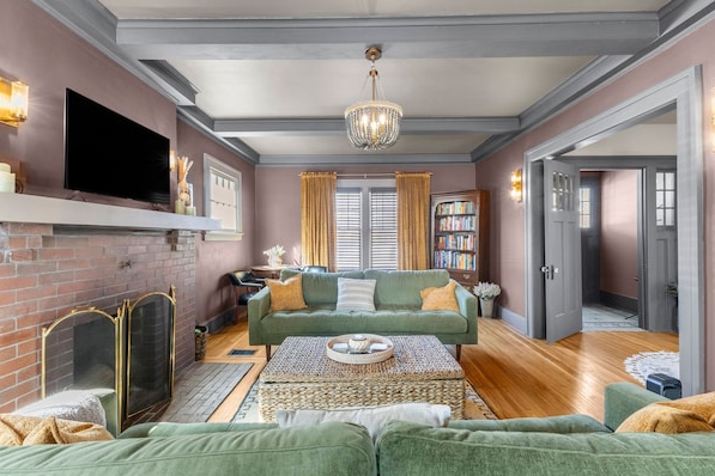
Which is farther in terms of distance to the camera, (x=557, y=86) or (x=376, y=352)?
(x=557, y=86)

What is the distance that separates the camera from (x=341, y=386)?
7.17 feet

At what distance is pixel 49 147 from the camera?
6.75 feet

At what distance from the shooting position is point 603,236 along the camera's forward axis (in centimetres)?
630

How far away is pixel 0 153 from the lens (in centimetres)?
177

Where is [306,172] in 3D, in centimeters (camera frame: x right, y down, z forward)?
(-91, -115, 618)

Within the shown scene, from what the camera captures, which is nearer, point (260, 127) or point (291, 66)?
point (291, 66)

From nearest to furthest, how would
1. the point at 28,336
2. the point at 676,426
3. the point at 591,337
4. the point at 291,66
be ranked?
1. the point at 676,426
2. the point at 28,336
3. the point at 291,66
4. the point at 591,337

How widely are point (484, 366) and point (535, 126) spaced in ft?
9.31

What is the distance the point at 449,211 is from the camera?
6.00m

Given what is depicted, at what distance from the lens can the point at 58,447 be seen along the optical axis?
0.75 m

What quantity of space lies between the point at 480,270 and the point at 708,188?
3392 millimetres

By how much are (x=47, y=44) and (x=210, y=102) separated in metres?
1.82

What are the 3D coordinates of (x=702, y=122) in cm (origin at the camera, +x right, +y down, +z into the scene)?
(212, -71, 215)

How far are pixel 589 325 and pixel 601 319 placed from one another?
527mm

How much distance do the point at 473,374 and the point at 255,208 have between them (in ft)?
15.1

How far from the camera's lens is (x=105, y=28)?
228 centimetres

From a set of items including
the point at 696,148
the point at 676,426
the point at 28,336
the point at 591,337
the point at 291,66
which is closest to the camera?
the point at 676,426

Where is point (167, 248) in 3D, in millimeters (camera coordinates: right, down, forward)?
(-1668, 88, 3076)

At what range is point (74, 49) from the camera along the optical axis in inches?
87.7

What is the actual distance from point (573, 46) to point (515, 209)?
2622 millimetres

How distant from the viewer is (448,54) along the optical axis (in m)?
2.54

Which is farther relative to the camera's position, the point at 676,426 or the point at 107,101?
the point at 107,101
